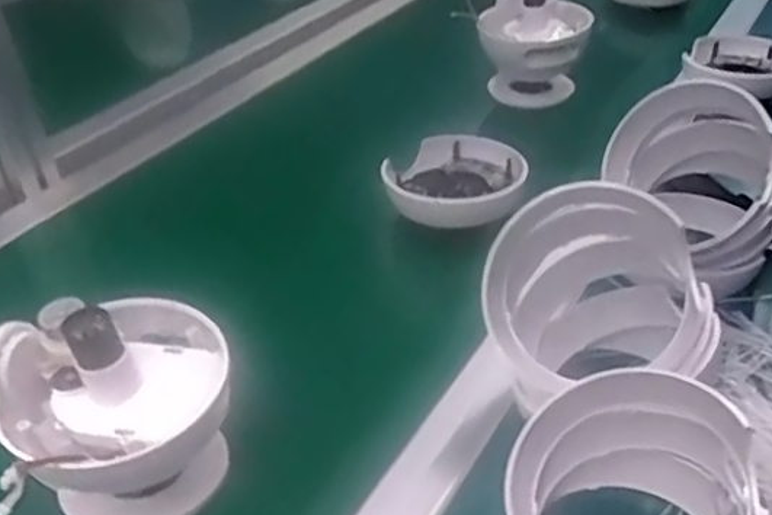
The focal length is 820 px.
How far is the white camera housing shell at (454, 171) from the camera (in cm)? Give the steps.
Edge pixels: (380, 176), (528, 176)
True size: about 12.5 cm
Apparent size = 528 - 380 = 148 px
Depth = focal length * true size / apparent size = 820 * 12.5 / 148 = 69.3 cm
